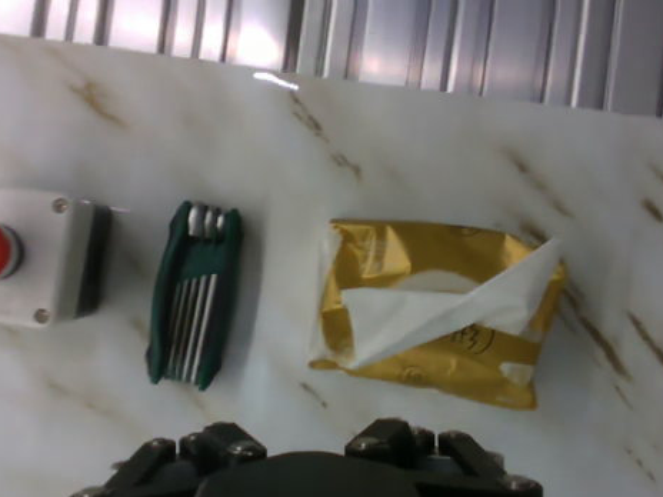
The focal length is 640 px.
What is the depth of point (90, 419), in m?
0.398
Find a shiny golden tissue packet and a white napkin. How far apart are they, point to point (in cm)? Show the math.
Shiny golden tissue packet: at (390, 250), depth ≈ 35.6 cm
White napkin: at (400, 319), depth ≈ 32.8 cm
Difference in the image plane ≈ 3.5 cm
Depth difference = 35.6 - 32.8 = 2.8 cm
Total distance = sqrt(difference in the image plane^2 + depth difference^2) = sqrt(3.5^2 + 2.8^2) = 4.5 cm
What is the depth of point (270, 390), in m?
0.401
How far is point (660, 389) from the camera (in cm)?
40.6
